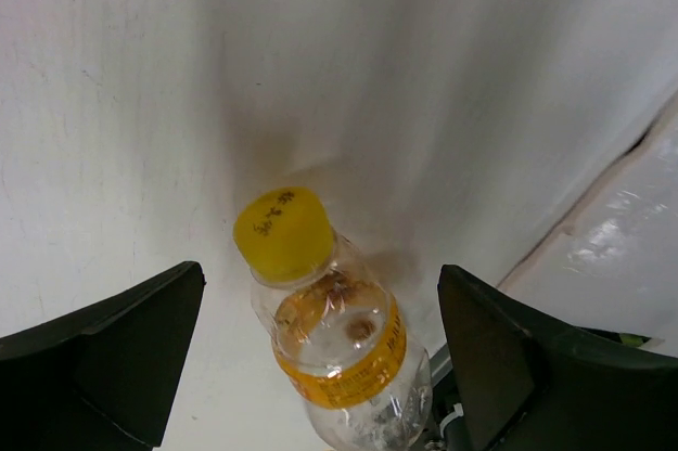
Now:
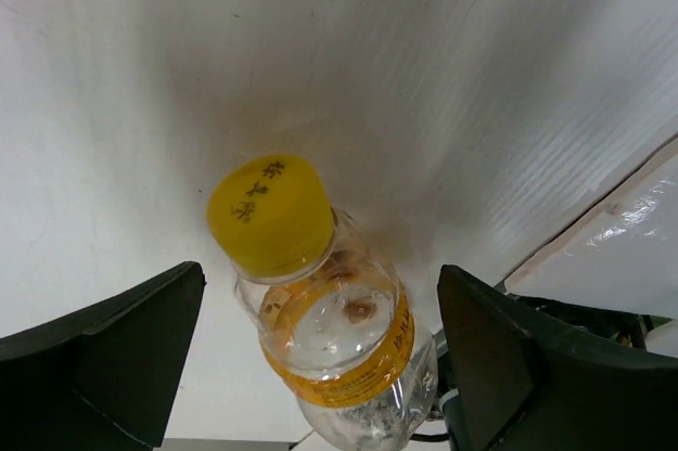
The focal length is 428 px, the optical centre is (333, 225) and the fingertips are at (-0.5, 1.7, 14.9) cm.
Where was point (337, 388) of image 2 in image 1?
[340, 384]
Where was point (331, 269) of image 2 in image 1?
[333, 279]
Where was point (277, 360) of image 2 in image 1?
[287, 359]
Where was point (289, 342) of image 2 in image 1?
[298, 339]
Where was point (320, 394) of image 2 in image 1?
[325, 391]
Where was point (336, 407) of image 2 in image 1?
[340, 406]
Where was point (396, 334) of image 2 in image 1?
[389, 336]
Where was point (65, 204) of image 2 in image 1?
[113, 233]
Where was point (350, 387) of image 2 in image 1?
[351, 383]
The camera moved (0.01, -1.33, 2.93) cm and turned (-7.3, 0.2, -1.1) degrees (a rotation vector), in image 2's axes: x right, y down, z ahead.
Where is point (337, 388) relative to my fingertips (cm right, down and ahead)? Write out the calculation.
Match in image 1: (340, 384)
Lens distortion: small
Corrected for the turn = (340, 384) rotated by (7.3, -0.2, 1.1) degrees = (336, 325)
Parallax in y = 325 - 388 = -63 px
Pixels from centre = 325 - 225 = 100 px
Depth = (focal length * move down - pixels from centre * move ahead) / parallax = (428 * (-1.33) - 100 * 2.93) / (-63) = (-569.24 - 293) / (-63) = -862.24 / (-63) = 13.7 cm
Right of the camera = (x - centre x) * depth / focal length = (337 - 333) * 13.7 / 428 = 0.1 cm
Down from the camera = (y - centre y) * depth / focal length = (388 - 225) * 13.7 / 428 = 5.2 cm
Offset = (right, down, depth) - fingertips = (0.1, 5.2, 13.7) - (-0.5, 1.7, 14.9) = (0.6, 3.5, -1.2) cm
Would the fingertips close on that exact spot? maybe
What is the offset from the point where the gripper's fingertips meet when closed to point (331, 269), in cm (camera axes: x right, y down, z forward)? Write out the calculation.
Match in image 1: (333, 279)
Lens distortion: small
Corrected for the turn = (333, 279) rotated by (7.3, -0.2, 1.1) degrees = (331, 224)
Parallax in y = 224 - 269 = -45 px
Pixels from centre = 224 - 225 = -1 px
Depth = (focal length * move down - pixels from centre * move ahead) / parallax = (428 * (-1.33) - (-1) * 2.93) / (-45) = (-569.24 - (-2.93)) / (-45) = -566.31 / (-45) = 12.6 cm
Right of the camera = (x - centre x) * depth / focal length = (331 - 333) * 12.6 / 428 = -0.1 cm
Down from the camera = (y - centre y) * depth / focal length = (269 - 225) * 12.6 / 428 = 1.3 cm
Offset = (right, down, depth) - fingertips = (-0.1, 1.3, 12.6) - (-0.5, 1.7, 14.9) = (0.4, -0.4, -2.3) cm
Would the fingertips close on that exact spot? no
